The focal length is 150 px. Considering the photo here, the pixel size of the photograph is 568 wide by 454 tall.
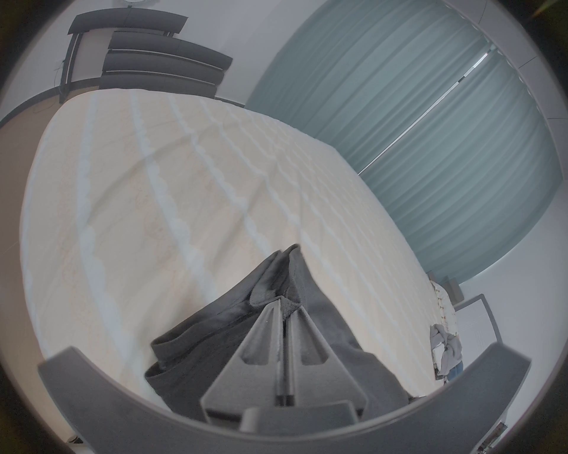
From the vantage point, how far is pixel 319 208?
0.31 m

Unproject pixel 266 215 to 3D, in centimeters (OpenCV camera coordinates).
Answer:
(-2.1, -1.5, 20.2)

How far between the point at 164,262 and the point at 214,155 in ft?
0.57

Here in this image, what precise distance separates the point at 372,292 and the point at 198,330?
0.980 feet

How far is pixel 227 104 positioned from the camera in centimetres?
34.9

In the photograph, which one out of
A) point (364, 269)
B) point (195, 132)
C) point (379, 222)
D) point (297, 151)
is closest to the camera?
point (195, 132)

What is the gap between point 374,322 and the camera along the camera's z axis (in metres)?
0.22

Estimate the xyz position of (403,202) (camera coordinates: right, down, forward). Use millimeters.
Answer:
(1099, -225, 1172)

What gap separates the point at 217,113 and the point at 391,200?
149.1 centimetres

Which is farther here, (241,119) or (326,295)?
(241,119)

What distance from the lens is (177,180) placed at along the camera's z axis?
5.72 inches

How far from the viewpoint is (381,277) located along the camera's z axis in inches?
12.73

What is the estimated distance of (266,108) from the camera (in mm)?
1544

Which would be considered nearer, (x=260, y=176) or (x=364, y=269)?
(x=260, y=176)

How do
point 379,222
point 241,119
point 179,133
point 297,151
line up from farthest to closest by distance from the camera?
1. point 379,222
2. point 297,151
3. point 241,119
4. point 179,133

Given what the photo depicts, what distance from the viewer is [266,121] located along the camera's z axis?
0.47 meters

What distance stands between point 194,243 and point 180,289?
0.138 feet

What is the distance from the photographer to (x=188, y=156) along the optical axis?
173 mm

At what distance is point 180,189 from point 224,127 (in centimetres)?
20.7

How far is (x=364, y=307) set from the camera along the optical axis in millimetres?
223

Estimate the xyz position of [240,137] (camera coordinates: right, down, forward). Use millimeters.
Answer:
(-89, -189, 289)

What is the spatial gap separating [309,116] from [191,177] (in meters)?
1.64
